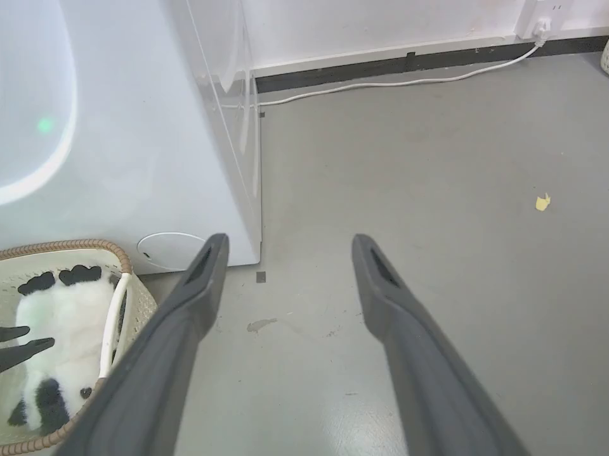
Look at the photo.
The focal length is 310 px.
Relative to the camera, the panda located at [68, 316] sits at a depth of 36.4 centimetres.
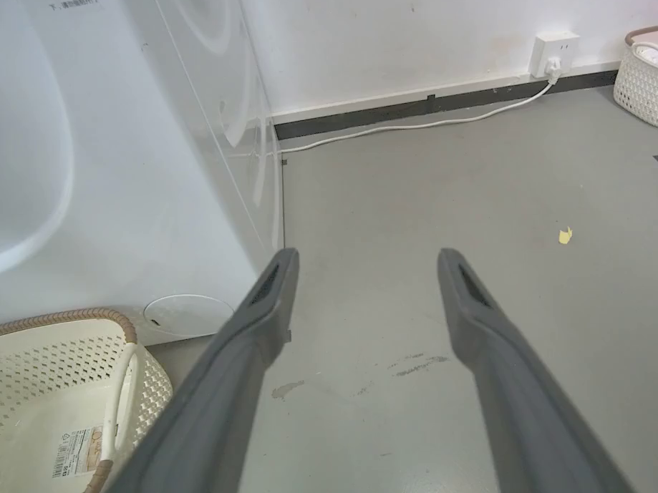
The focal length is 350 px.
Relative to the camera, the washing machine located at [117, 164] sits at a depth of 30.4 centimetres.
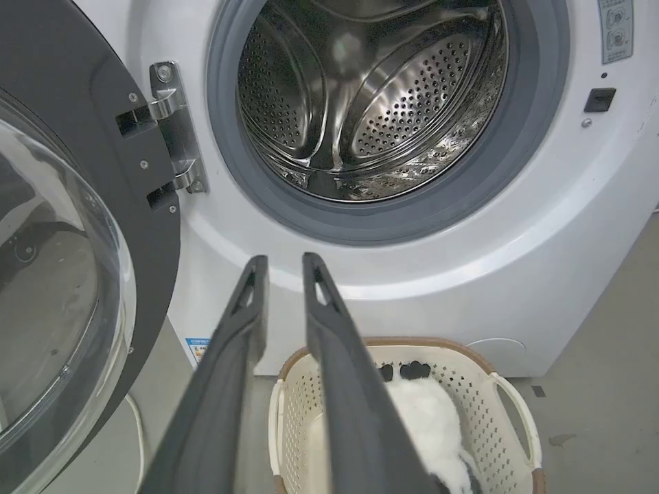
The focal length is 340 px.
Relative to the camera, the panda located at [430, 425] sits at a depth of 45.6 centimetres.
